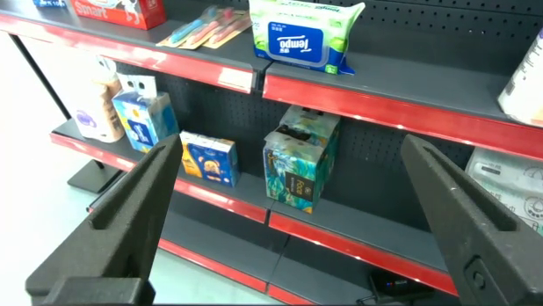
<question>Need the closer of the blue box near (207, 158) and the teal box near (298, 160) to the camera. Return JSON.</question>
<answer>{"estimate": "teal box"}</answer>
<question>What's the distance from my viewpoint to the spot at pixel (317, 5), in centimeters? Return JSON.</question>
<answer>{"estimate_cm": 42.7}</answer>
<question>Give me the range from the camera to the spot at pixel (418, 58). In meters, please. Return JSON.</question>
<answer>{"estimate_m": 0.507}</answer>
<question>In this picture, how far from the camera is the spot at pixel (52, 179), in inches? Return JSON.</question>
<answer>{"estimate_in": 49.4}</answer>
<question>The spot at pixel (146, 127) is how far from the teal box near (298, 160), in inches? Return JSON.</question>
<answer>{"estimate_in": 16.9}</answer>
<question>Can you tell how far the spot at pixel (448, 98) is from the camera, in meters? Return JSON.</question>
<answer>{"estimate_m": 0.414}</answer>
